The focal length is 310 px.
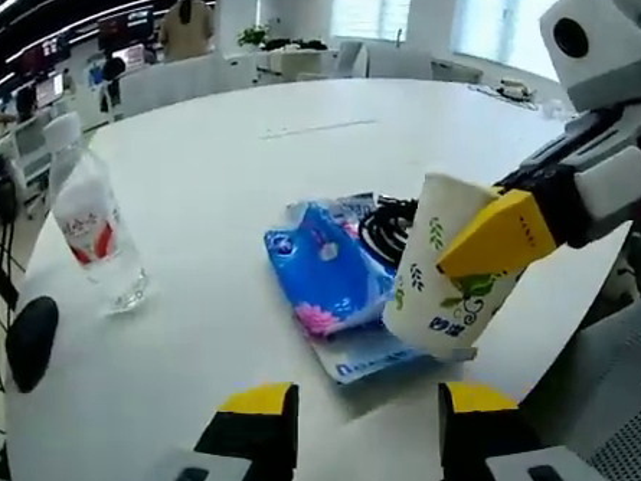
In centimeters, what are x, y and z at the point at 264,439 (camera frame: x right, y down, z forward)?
(-1.8, 5.4, 6.9)

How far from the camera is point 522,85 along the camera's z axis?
1.309 meters

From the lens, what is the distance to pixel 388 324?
148 millimetres

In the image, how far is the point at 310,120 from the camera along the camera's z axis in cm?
65.1

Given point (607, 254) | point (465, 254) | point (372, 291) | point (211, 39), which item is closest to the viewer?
point (465, 254)

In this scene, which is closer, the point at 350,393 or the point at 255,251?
the point at 350,393

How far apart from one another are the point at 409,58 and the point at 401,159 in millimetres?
1493

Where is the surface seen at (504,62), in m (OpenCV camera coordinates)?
(1.558, -1.633, 2.001)

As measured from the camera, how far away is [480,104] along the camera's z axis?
0.964 m

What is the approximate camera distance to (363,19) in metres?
3.290

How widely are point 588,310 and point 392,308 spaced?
254mm

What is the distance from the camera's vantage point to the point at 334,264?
25.1 cm

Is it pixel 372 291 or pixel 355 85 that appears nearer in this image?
pixel 372 291

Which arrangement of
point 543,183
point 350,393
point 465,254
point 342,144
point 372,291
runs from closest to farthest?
point 543,183
point 465,254
point 350,393
point 372,291
point 342,144

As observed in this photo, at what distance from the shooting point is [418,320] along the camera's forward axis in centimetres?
13.4

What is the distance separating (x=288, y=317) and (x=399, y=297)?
0.384 ft

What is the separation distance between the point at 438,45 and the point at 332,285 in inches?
128.92

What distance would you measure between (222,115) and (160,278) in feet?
1.910

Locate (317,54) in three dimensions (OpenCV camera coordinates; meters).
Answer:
(-0.114, -2.189, 3.106)

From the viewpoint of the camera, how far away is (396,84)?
3.716 ft

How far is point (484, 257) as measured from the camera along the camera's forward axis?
0.357 feet

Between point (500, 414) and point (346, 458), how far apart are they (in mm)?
123

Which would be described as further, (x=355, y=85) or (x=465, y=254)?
(x=355, y=85)
